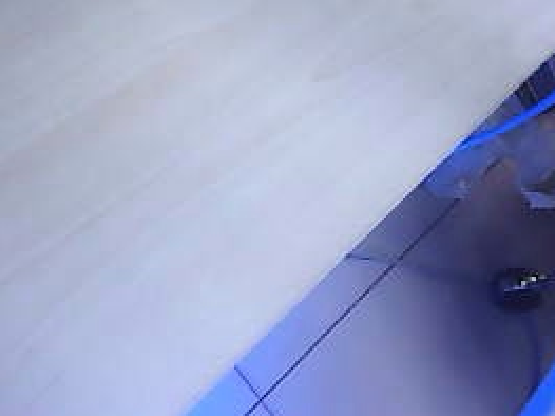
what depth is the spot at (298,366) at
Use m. 1.175 m.
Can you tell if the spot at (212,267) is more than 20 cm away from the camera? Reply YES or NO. YES.
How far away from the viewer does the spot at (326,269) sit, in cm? 34.3 cm.
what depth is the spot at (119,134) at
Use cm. 32.1 cm.
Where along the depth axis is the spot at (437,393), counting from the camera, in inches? 50.0 in.
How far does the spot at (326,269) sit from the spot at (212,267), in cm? 4.5 cm.
